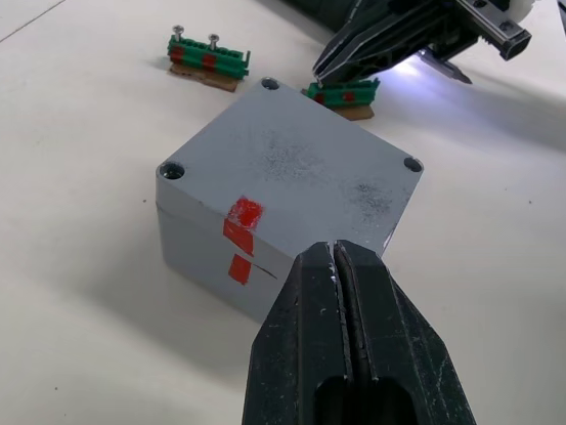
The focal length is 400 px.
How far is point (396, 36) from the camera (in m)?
0.220
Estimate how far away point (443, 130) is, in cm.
27.7
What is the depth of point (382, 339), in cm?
6.2
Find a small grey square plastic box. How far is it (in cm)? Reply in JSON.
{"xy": [280, 176], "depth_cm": 13.7}
